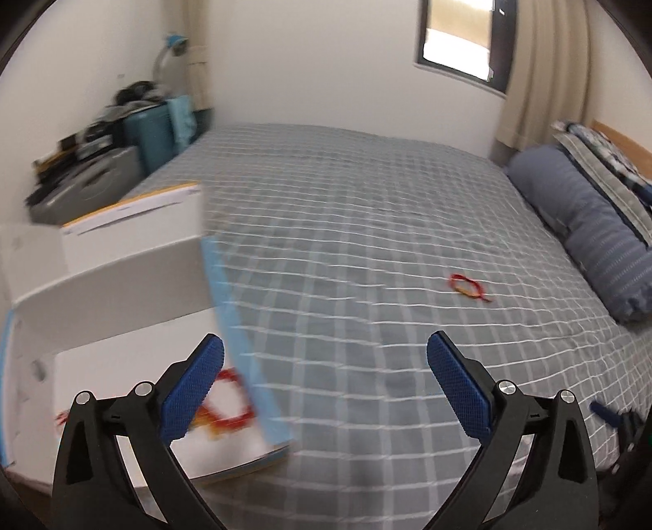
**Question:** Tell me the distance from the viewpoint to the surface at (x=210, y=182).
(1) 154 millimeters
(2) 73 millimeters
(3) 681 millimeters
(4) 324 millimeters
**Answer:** 3

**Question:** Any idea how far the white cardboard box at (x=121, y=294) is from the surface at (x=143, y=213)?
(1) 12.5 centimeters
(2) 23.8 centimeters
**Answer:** 2

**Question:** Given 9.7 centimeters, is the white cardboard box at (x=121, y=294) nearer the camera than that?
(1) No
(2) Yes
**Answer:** 1

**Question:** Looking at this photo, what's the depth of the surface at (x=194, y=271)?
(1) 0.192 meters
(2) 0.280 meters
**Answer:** 2

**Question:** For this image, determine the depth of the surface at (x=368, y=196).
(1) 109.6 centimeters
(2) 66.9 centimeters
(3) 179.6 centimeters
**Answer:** 2

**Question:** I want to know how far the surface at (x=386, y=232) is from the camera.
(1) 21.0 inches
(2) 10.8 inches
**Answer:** 1

